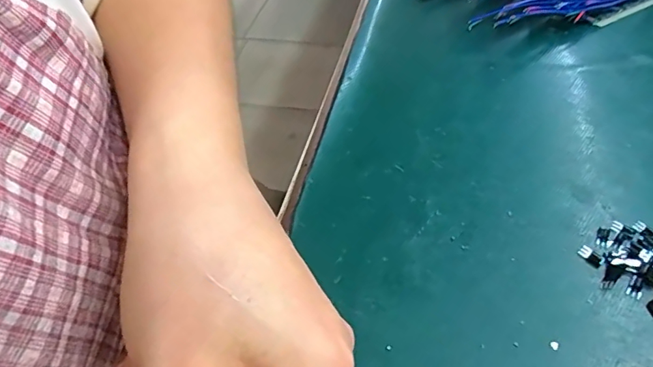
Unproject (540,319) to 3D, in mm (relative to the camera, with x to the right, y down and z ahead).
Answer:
(100, 63, 222)

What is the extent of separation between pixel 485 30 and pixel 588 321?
9.53 inches

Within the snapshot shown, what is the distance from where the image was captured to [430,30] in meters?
0.386

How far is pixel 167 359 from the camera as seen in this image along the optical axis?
0.149 meters

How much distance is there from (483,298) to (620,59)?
23.7cm

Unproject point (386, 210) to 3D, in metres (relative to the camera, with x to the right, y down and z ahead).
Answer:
(0.034, 0.014, 0.268)

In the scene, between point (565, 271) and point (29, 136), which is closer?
point (29, 136)

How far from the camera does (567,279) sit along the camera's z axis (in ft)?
0.770

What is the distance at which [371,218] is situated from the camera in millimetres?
266

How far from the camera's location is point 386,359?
21.8 cm

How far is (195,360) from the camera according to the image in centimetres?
14.9

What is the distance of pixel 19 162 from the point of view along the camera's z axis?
0.189 metres

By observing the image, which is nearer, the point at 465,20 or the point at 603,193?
the point at 603,193

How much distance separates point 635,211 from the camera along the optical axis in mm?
254

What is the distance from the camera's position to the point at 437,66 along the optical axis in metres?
0.352

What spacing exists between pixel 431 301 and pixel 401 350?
0.029 m

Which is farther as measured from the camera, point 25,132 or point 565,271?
point 565,271

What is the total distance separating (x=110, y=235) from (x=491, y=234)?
7.34 inches

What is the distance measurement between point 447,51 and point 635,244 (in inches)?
7.69

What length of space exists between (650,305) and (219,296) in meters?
0.198

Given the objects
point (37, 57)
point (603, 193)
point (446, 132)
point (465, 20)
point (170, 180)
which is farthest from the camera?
point (465, 20)

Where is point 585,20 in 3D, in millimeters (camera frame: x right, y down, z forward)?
(216, -135, 376)

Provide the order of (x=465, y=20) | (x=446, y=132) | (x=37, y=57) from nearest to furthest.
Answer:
(x=37, y=57)
(x=446, y=132)
(x=465, y=20)
